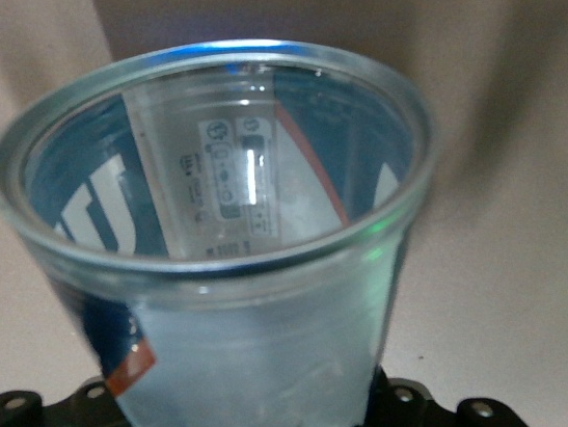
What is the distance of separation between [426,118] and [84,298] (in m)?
0.102

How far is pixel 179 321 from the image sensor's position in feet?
0.298

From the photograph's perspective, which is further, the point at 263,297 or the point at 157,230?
the point at 157,230

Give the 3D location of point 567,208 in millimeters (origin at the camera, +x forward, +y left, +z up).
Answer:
(136, -97, 2)

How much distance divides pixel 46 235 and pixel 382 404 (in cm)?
11.1

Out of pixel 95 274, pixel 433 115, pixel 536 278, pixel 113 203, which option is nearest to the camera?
pixel 95 274

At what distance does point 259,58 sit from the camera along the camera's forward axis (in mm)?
109

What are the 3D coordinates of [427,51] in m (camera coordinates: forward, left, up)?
(0.102, -0.037, 0.041)

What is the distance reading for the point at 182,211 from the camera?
147 mm

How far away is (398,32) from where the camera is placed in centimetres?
9.9

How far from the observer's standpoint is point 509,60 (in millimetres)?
104

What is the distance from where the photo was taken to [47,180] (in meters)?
0.121

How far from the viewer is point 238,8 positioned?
0.312 feet

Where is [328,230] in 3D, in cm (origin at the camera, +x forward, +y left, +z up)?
(14.7, -1.6, -0.6)

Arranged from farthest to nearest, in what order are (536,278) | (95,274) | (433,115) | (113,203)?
(536,278) > (113,203) > (433,115) > (95,274)

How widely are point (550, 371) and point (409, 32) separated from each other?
0.199m

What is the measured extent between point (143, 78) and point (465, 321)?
161 millimetres

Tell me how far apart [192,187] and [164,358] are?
66mm

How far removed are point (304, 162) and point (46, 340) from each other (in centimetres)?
14.4

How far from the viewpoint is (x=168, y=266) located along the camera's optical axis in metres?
0.090

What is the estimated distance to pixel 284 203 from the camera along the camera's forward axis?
14.9 centimetres

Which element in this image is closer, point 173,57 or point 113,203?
point 173,57

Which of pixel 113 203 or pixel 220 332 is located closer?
pixel 220 332
